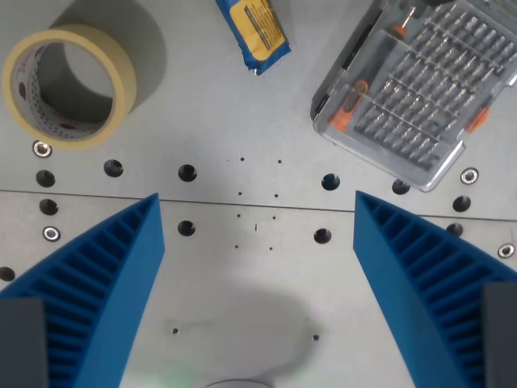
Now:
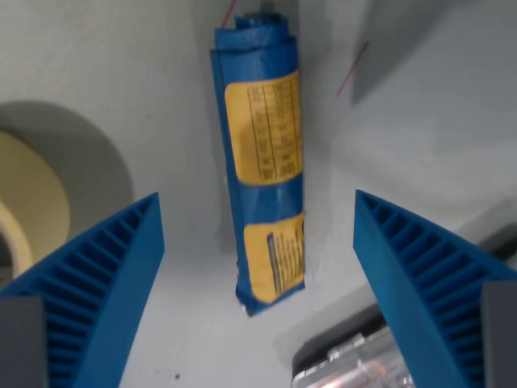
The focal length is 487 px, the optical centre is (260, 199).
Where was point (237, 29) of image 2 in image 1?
out of view
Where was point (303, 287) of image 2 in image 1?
[289, 50]
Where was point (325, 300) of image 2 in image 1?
[311, 58]
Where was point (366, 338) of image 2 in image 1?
[346, 69]
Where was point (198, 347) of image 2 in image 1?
[246, 130]
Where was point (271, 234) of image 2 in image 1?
[245, 6]
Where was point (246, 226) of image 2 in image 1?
[230, 8]
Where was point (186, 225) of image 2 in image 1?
[201, 40]
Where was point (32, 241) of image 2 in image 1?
[114, 61]
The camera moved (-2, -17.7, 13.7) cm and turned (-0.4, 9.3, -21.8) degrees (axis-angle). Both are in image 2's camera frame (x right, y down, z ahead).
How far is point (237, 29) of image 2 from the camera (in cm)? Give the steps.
Same point in image 1: out of view, so can't triangulate
Depth by eye: about 20.7 cm
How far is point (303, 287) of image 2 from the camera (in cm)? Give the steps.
Same point in image 1: (289, 50)
Lens distortion: small
Corrected for the turn = (289, 50) rotated by (0.4, -9.3, 21.8) degrees = (266, 54)
Parallax in y = 54 - 287 = -233 px
Pixels from centre = 54 - 199 = -145 px
Depth = (focal length * move down - pixels from centre * move ahead) / parallax = (487 * (-17.7) - (-145) * 13.7) / (-233) = (-8619.9 - (-1986.5)) / (-233) = -6633.4 / (-233) = 28.5 cm
